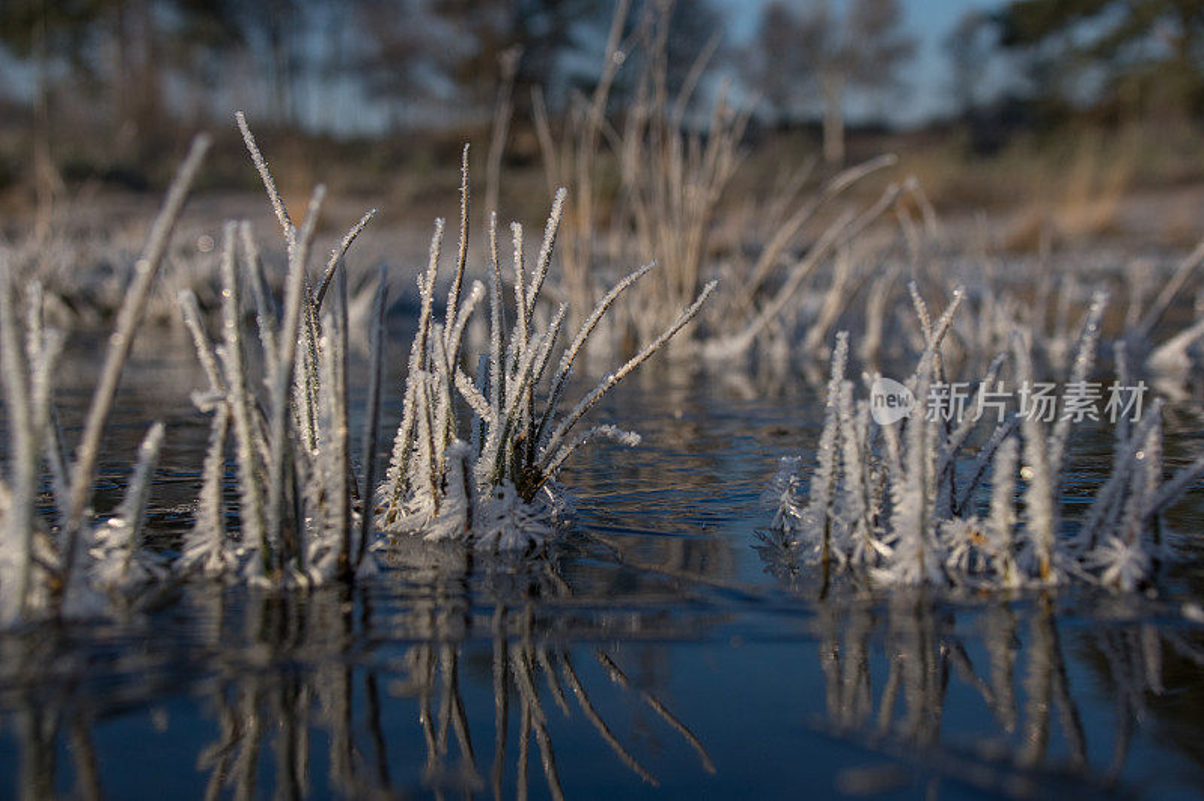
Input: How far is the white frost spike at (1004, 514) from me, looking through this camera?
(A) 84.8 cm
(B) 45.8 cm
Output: (A) 84.8 cm
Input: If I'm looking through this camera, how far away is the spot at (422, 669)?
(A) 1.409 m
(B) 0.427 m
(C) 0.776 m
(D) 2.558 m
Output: (C) 0.776 m
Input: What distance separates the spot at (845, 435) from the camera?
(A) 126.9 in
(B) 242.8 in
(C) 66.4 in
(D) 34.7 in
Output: (D) 34.7 in
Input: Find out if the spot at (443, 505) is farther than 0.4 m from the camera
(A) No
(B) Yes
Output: (B) Yes
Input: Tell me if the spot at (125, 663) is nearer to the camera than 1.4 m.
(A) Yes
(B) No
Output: (A) Yes
